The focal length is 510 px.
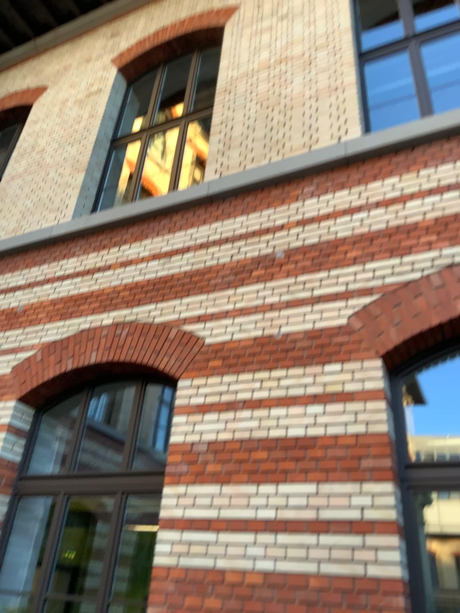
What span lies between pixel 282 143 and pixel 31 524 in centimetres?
404

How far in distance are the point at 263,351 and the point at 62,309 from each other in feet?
7.56

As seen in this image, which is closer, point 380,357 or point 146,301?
point 380,357

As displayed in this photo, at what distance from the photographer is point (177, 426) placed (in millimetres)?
3709

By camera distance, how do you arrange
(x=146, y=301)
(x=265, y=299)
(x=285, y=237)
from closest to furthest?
1. (x=265, y=299)
2. (x=285, y=237)
3. (x=146, y=301)

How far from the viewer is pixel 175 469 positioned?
11.6ft

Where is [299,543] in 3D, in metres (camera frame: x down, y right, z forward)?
(1.41, 0.41, 2.93)

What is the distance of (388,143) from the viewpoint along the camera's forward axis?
4.16m

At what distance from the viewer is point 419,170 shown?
3934mm

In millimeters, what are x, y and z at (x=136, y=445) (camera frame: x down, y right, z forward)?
(1189, -757, 4137)

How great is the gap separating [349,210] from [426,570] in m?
2.55

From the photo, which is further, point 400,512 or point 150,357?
point 150,357

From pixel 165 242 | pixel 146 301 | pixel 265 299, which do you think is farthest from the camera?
pixel 165 242

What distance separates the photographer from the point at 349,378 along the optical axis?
3348 millimetres

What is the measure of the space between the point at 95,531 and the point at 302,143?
3790mm

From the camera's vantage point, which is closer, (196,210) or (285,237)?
(285,237)

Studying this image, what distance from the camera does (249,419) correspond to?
11.5 feet

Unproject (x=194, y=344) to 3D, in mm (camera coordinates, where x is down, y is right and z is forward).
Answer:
(356, -279, 4031)

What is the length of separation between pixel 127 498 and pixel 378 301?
2.38m

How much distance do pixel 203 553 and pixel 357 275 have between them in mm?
2150

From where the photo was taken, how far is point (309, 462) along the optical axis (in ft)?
10.4

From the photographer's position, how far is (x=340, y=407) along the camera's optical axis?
10.8ft

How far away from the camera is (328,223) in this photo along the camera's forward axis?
4.09 metres
